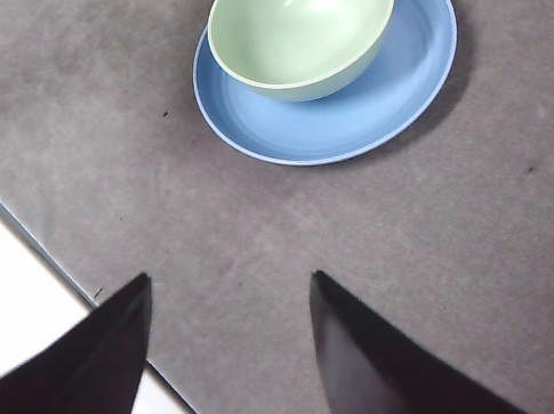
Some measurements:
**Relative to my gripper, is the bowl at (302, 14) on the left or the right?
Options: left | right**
right

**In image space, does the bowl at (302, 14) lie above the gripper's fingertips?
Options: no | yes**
yes

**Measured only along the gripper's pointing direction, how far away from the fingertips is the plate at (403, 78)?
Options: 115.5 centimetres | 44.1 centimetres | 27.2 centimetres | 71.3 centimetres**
27.2 centimetres

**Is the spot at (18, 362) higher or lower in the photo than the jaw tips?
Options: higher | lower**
lower

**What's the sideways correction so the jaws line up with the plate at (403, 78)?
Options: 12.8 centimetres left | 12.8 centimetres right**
12.8 centimetres right

